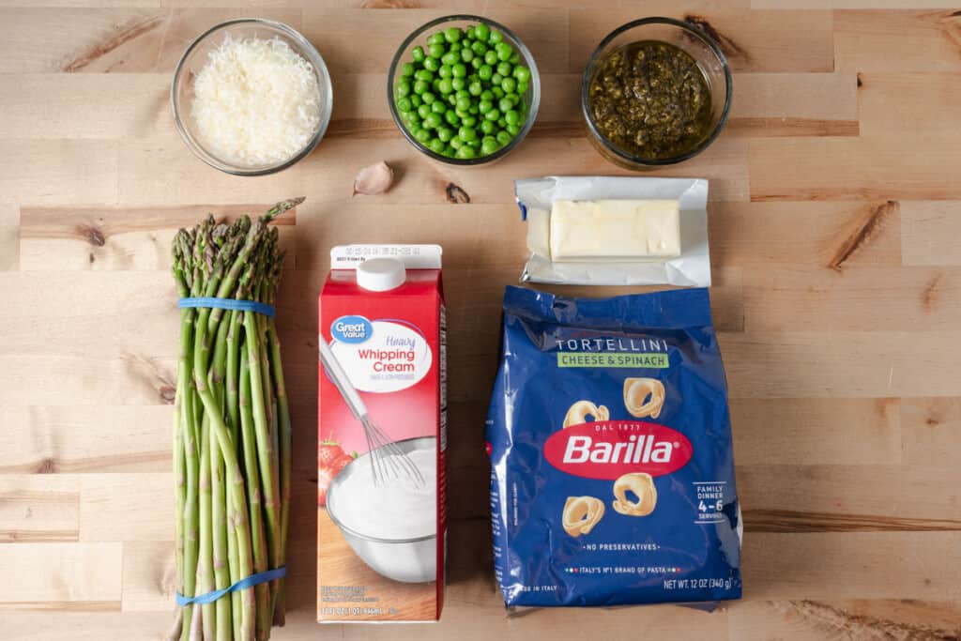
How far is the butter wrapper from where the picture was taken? 56.5 centimeters
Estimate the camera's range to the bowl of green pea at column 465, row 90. 53.7 centimeters
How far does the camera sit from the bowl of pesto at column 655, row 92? 54.5 centimeters
